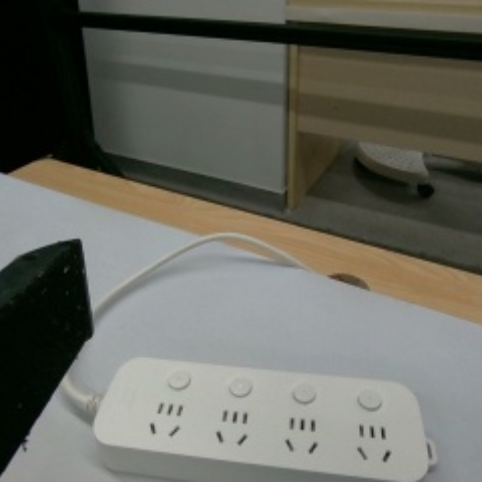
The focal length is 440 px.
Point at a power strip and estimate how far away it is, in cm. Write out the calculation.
Pixel: (197, 422)
Edges: (100, 412), (429, 444)
Size in the image = √((429 − 100)² + (444 − 412)²) = 331 px
True size ≈ 20.5 cm
Distance = focal length × true size / size in the image = 440 × 20.5 / 331 = 27.3 cm
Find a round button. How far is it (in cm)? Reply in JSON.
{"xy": [304, 390], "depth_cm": 28.7}
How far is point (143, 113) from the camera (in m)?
1.774
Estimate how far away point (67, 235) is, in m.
0.505
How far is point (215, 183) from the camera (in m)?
1.806
